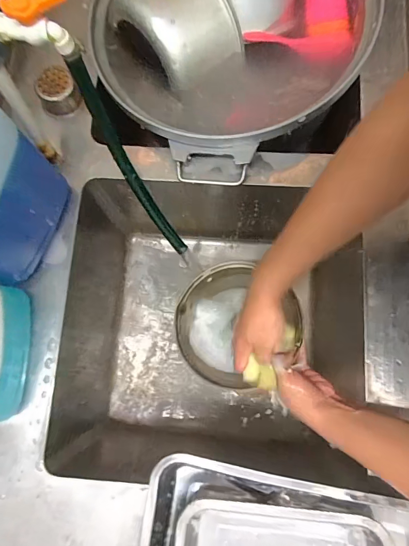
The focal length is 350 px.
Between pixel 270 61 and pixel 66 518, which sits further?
pixel 270 61

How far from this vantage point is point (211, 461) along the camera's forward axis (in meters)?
0.448

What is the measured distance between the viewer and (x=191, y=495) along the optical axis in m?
0.484

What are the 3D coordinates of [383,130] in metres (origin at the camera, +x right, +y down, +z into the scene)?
(0.167, -0.133, 0.328)

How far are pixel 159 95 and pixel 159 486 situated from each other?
0.564 m

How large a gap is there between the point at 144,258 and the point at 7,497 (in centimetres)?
52.6

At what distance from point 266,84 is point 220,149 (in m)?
0.152

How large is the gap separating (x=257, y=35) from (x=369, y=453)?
0.637 meters

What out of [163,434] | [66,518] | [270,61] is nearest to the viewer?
[66,518]

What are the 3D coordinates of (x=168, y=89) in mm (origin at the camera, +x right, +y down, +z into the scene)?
(-57, -294, 564)

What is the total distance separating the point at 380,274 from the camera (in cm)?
52.4

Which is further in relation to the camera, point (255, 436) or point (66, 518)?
point (255, 436)

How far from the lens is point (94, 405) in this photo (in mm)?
815

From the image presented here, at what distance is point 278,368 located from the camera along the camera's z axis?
496mm

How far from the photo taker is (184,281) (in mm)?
866

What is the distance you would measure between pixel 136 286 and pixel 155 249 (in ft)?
0.331

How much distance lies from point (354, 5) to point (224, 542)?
871mm

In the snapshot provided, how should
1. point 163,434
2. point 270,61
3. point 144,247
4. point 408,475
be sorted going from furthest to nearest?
1. point 144,247
2. point 163,434
3. point 270,61
4. point 408,475

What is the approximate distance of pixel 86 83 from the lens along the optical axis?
0.445 m

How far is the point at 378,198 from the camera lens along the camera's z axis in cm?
37.4

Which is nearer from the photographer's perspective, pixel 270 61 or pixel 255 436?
pixel 270 61

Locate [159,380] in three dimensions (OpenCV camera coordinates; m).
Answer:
(-0.103, 0.246, 0.807)

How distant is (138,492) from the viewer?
48.9 cm
